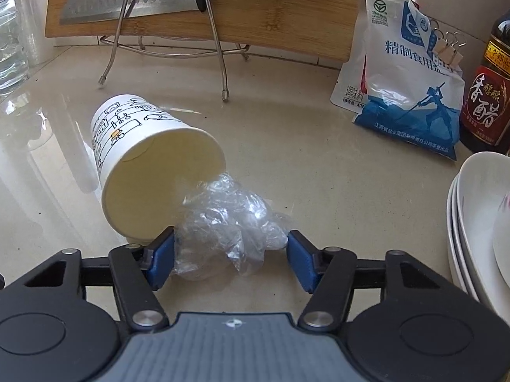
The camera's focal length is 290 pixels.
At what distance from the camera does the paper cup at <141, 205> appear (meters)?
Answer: around 0.128 m
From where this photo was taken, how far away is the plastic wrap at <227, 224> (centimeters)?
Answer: around 12.8 cm
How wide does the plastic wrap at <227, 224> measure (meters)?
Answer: around 0.044 m
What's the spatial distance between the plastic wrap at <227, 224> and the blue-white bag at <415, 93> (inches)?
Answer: around 8.4 in
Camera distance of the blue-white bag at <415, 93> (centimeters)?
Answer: around 22.0 cm
